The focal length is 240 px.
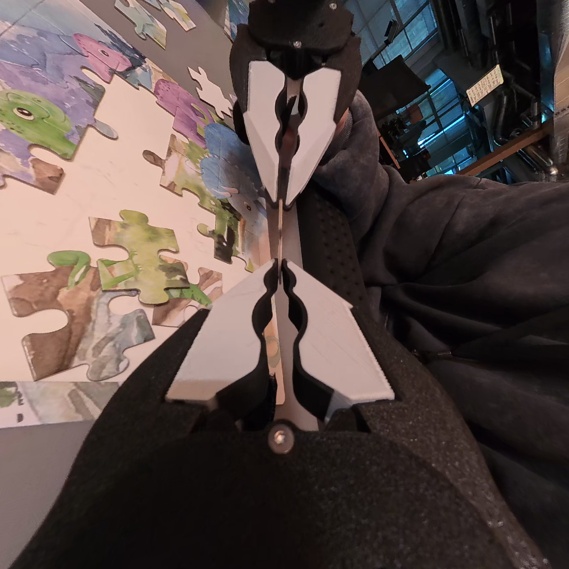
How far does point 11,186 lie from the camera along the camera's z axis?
114mm

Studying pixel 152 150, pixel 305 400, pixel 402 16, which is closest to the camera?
pixel 305 400

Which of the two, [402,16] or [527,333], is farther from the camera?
[402,16]

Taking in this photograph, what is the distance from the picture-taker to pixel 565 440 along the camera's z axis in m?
0.22

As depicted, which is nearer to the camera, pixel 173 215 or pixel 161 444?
pixel 161 444

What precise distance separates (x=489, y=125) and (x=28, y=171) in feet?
23.53

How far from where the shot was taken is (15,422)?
8.6 centimetres

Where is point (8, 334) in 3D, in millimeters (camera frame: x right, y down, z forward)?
(-109, 20, 94)

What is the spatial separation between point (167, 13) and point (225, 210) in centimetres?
28.5

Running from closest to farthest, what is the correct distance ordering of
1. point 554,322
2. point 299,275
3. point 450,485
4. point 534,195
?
point 450,485 → point 299,275 → point 554,322 → point 534,195

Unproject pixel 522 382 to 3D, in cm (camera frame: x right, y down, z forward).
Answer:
(26.4, 10.8, 26.5)

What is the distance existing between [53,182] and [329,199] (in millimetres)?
323

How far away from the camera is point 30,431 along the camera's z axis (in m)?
0.09

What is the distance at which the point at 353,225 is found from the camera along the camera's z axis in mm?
409

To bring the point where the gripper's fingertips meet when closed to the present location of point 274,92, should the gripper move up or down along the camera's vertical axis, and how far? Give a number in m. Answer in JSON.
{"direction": "up", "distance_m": 0.114}

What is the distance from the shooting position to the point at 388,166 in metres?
0.43

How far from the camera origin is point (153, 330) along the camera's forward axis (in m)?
0.13

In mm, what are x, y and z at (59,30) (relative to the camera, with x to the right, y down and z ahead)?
(-158, -179, 168)

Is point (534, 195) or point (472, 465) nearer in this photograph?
point (472, 465)

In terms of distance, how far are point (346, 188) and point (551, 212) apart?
0.790ft

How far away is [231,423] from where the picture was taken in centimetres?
5.7

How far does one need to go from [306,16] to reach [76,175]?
0.610 feet

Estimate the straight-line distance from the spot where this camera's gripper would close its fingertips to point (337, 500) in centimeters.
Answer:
12.2

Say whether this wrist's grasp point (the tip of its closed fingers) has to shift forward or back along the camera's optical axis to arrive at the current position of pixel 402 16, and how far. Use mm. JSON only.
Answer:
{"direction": "forward", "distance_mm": 4650}

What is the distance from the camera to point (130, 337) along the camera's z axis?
0.12m

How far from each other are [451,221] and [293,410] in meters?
0.36

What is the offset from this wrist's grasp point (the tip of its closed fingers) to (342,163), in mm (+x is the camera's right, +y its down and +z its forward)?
(78, -149, 169)
